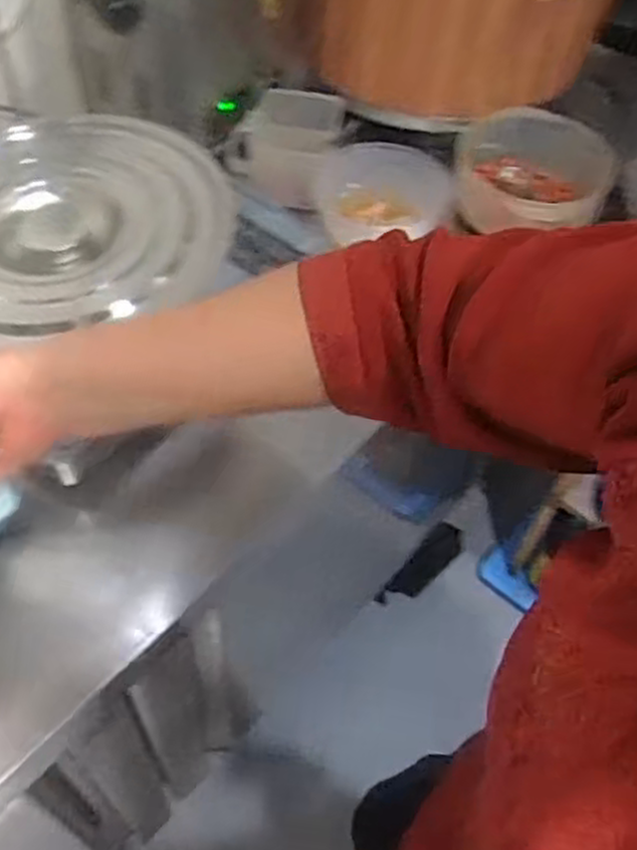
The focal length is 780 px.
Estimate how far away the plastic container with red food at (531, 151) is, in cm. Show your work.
Edges: (454, 170), (617, 170)
Physical span ≈ 17.7 cm
Apparent span = 617 - 454 = 163 px
Depth = focal length × physical span / apparent span = 780 × 17.7 / 163 = 84.7 cm
